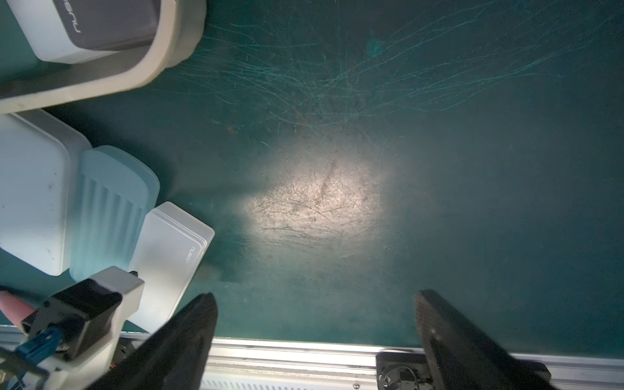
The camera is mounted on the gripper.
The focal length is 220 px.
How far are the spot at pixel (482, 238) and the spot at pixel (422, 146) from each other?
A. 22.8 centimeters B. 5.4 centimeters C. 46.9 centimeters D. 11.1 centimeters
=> D.
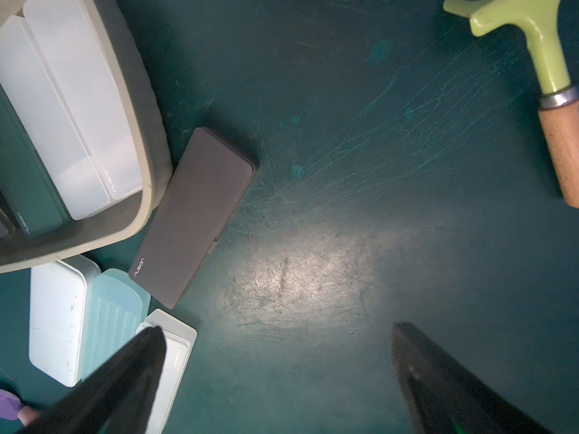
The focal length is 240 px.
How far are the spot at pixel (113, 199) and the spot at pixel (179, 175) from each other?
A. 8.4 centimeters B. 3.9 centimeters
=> A.
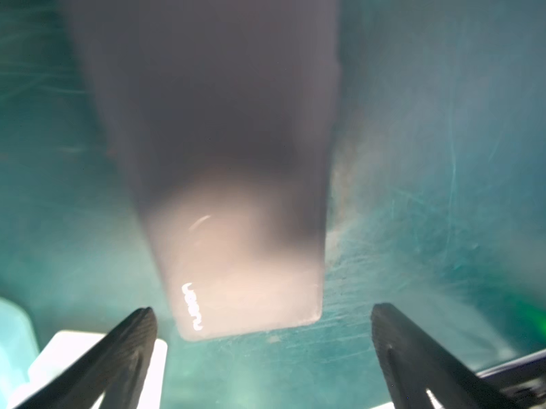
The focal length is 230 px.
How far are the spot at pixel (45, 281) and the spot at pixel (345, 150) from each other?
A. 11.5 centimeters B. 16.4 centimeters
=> B.
